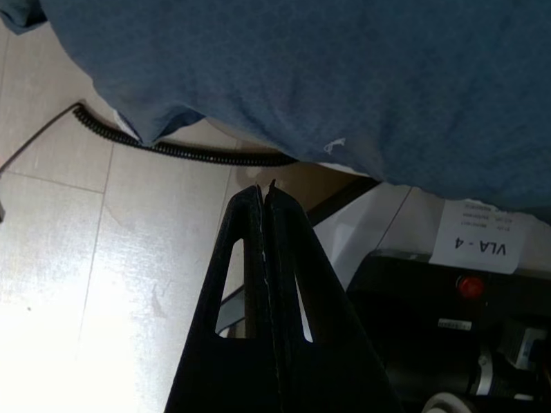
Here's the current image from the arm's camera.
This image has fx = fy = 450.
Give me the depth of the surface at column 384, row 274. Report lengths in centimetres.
about 52.9 cm
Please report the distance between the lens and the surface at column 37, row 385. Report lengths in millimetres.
about 799 mm
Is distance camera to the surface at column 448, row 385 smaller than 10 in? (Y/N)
N
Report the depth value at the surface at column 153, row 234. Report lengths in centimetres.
about 75.0 cm
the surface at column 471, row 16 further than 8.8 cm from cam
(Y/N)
Y
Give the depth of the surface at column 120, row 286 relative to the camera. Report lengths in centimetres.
about 76.6 cm
